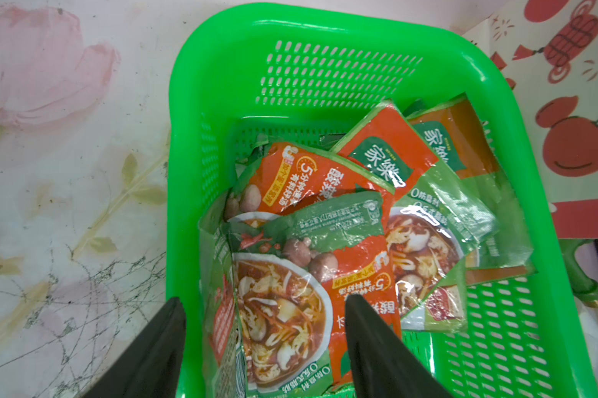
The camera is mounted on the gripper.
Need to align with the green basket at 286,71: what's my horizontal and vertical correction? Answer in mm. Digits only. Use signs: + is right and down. (18, -56)
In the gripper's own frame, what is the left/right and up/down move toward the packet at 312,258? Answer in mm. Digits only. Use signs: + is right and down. (31, 40)
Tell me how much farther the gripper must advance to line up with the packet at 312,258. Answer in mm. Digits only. 62
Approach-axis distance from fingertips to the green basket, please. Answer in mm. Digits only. 157
